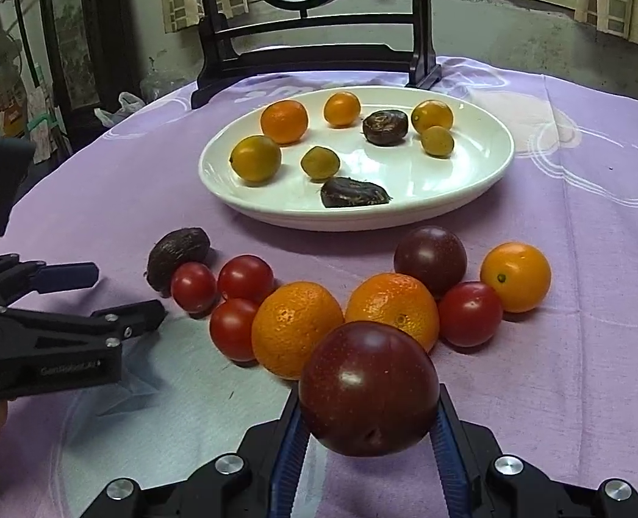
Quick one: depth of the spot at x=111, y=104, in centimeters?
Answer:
135.5 centimeters
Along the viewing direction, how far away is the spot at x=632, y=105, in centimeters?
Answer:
36.9 centimeters
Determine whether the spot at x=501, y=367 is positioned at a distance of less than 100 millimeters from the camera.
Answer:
No
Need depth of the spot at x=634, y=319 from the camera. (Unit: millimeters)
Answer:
154 millimeters
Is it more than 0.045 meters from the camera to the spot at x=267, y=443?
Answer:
Yes
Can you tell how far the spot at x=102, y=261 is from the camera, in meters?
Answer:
0.274 meters
